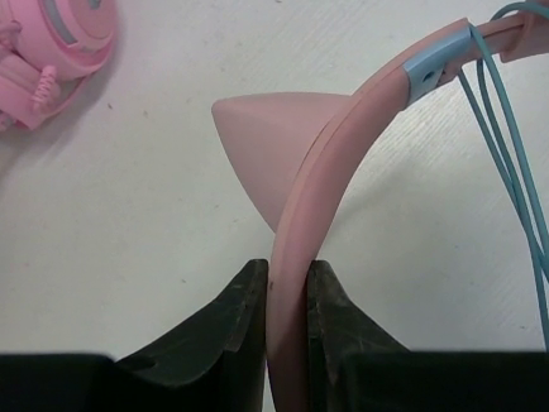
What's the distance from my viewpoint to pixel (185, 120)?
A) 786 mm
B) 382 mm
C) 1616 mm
B
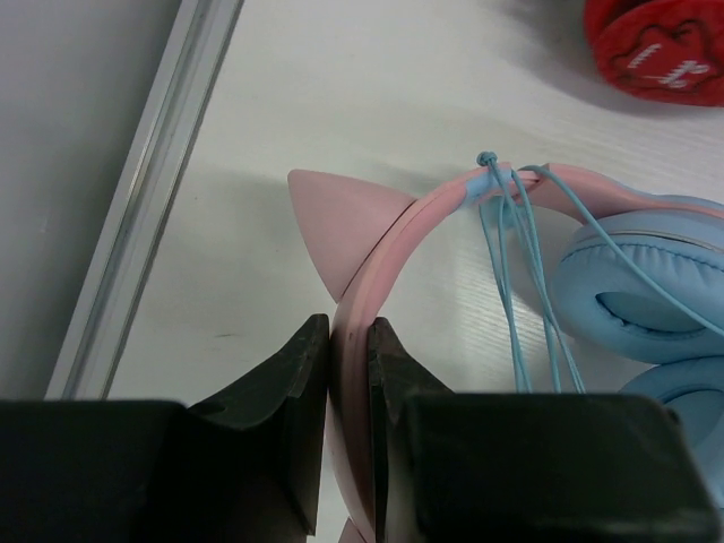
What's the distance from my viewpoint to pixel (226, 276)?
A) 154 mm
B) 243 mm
B
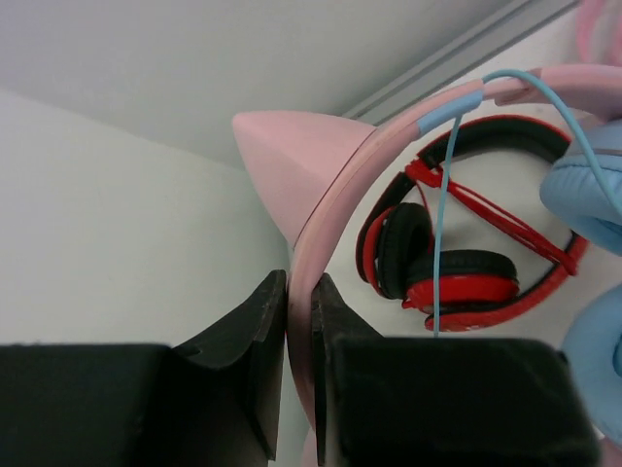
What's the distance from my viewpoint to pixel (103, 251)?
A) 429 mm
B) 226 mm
A
